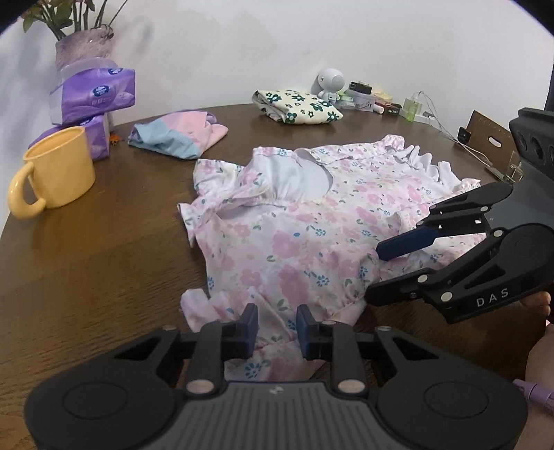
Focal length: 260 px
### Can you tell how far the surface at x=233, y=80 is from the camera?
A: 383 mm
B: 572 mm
B

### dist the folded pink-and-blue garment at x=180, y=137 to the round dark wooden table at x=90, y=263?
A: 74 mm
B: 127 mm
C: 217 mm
C

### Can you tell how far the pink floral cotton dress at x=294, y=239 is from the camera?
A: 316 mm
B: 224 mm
B

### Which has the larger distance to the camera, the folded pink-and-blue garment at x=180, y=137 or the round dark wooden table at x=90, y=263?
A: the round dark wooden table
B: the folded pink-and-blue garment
B

